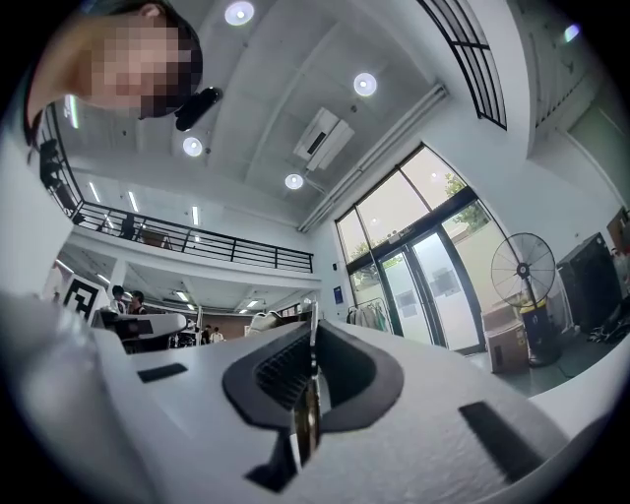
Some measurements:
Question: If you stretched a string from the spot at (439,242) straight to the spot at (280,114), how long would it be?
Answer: 498.4 cm.

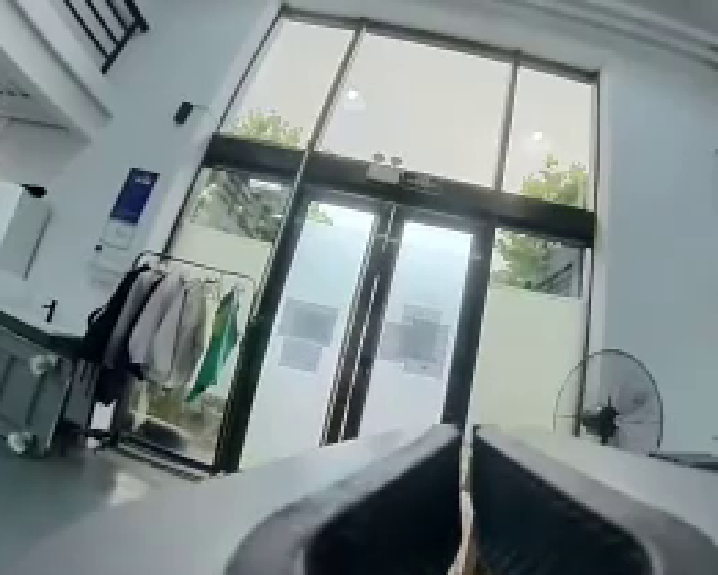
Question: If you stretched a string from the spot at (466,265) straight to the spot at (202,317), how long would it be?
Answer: 202.1 cm.

